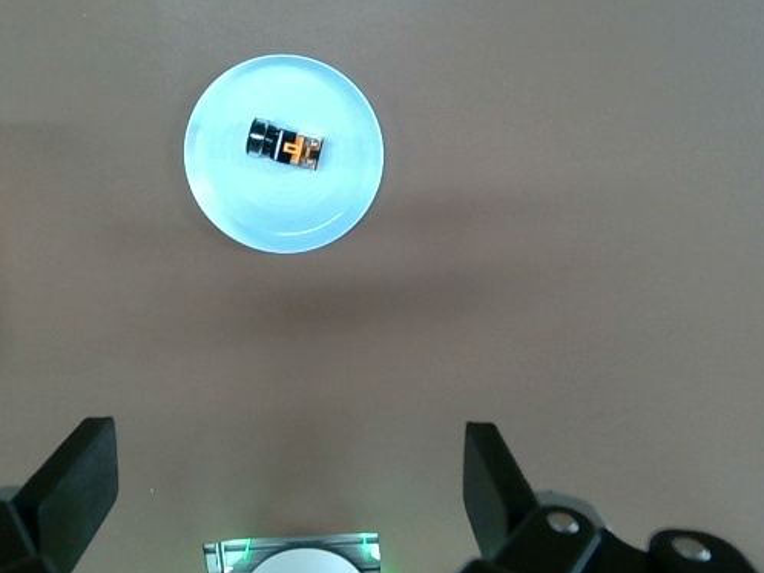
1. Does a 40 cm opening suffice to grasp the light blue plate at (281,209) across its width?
Yes
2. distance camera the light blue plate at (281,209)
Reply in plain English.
It's about 57.8 cm away.
